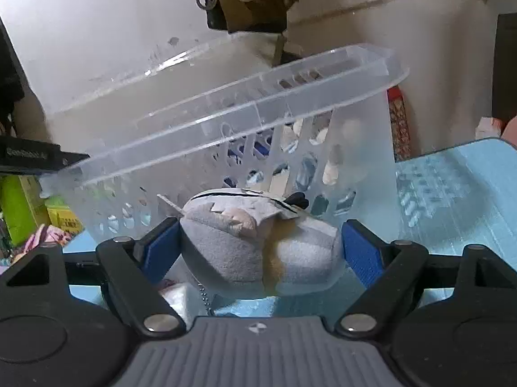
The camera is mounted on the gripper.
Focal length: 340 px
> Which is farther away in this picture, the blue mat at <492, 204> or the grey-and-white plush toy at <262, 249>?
The blue mat, I'd say.
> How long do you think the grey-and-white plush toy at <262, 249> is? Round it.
Estimated 6 cm.
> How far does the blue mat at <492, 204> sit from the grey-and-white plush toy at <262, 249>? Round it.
It's about 19 cm.
